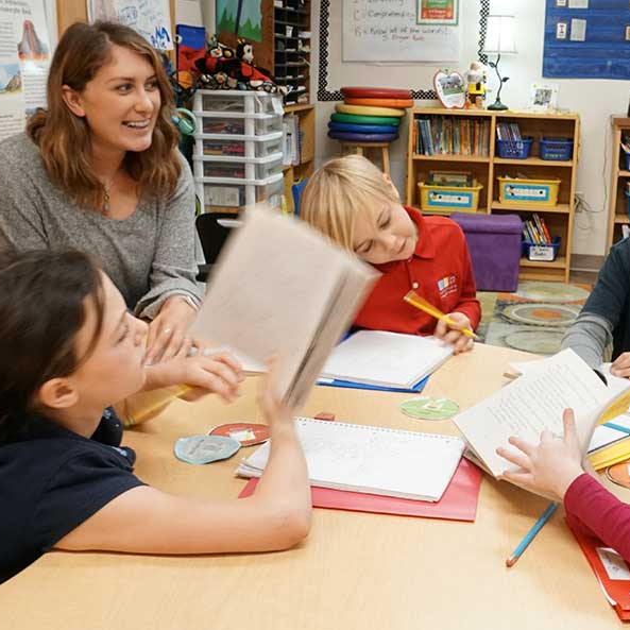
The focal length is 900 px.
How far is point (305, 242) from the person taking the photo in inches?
39.4

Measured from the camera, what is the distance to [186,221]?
2.07 metres

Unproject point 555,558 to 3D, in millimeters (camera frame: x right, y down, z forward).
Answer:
(277, 280, 1042)

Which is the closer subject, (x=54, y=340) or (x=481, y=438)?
(x=54, y=340)

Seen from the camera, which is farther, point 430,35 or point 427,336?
point 430,35

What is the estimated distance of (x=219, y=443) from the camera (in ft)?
4.43

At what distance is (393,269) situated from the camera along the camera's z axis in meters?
2.02

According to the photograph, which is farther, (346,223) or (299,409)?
(346,223)

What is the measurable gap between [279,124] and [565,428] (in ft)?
11.6

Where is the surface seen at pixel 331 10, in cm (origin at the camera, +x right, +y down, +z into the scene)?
(11, -190, 560)

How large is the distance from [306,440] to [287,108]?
3.91 m

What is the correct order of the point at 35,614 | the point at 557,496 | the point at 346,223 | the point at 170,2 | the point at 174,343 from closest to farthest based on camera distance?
the point at 35,614 → the point at 557,496 → the point at 174,343 → the point at 346,223 → the point at 170,2

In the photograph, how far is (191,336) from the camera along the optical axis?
116cm

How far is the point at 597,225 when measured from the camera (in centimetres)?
563

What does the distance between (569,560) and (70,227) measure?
1.30 metres

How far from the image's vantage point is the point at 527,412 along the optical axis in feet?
4.25

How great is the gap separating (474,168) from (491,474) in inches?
186

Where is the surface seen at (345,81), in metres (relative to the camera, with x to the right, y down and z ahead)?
(0.20, -1.49, 5.71)

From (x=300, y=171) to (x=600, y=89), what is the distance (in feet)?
6.28

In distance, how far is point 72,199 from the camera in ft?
6.34

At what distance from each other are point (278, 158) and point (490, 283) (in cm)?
146

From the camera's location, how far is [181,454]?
51.8 inches

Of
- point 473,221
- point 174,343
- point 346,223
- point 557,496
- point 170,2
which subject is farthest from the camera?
point 473,221
